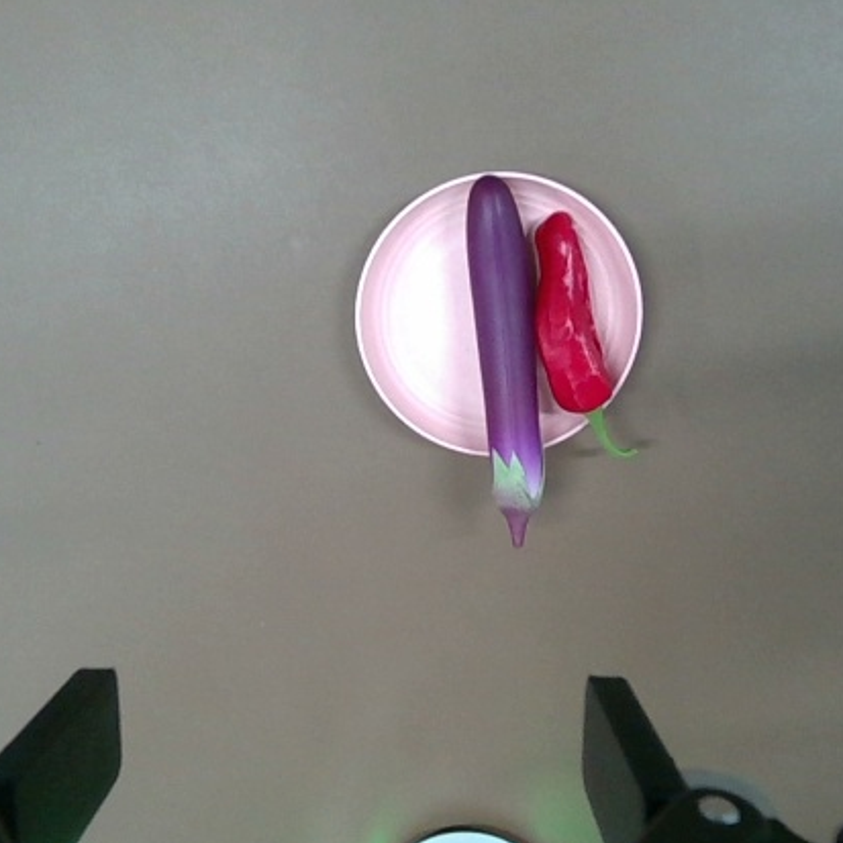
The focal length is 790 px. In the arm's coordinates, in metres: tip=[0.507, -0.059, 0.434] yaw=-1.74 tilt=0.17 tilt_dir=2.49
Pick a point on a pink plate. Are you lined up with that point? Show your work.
Pink plate: at (417, 335)
Where the gripper would land: (433, 371)
Error right in the picture ≈ -0.012 m
Error up in the picture ≈ 0.026 m
Picture right, in the arm's axes = (cos(yaw), sin(yaw)) = (cos(-1.74), sin(-1.74)) = (-0.168, -0.986)
Picture up, in the arm's axes = (-sin(yaw), cos(yaw)) = (0.986, -0.168)
Move = error right × picture right + error up × picture up = -0.012 × (-0.168, -0.986) + 0.026 × (0.986, -0.168) = (0.028, 0.007) m
New position = tip + move = (0.507, -0.059) + (0.028, 0.007) = (0.535, -0.052) m
Length of the move = √(0.028² + 0.007²) = 0.029 m
Lined up (within 0.02 m)? 0.029 ≥ 0.02, so no
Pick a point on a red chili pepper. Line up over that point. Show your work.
Red chili pepper: at (566, 325)
Where the gripper would land: (433, 371)
Error right in the picture ≈ 0.090 m
Error up in the picture ≈ 0.038 m
Picture right, in the arm's axes = (cos(yaw), sin(yaw)) = (cos(-1.74), sin(-1.74)) = (-0.168, -0.986)
Picture up, in the arm's axes = (-sin(yaw), cos(yaw)) = (0.986, -0.168)
Move = error right × picture right + error up × picture up = 0.090 × (-0.168, -0.986) + 0.038 × (0.986, -0.168) = (0.022, -0.095) m
New position = tip + move = (0.507, -0.059) + (0.022, -0.095) = (0.529, -0.154) m
Length of the move = √(0.022² + (-0.095)²) = 0.098 m
Already lined up (within 0.02 m)? 0.098 ≥ 0.02, so no
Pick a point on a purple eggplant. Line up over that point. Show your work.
Purple eggplant: at (503, 278)
Where the gripper would land: (433, 371)
Error right in the picture ≈ 0.048 m
Error up in the picture ≈ 0.069 m
Picture right, in the arm's axes = (cos(yaw), sin(yaw)) = (cos(-1.74), sin(-1.74)) = (-0.168, -0.986)
Picture up, in the arm's axes = (-sin(yaw), cos(yaw)) = (0.986, -0.168)
Move = error right × picture right + error up × picture up = 0.048 × (-0.168, -0.986) + 0.069 × (0.986, -0.168) = (0.060, -0.059) m
New position = tip + move = (0.507, -0.059) + (0.060, -0.059) = (0.567, -0.118) m
Length of the move = √(0.060² + (-0.059)²) = 0.084 m
Already lined up (within 0.02 m)? 0.084 ≥ 0.02, so no
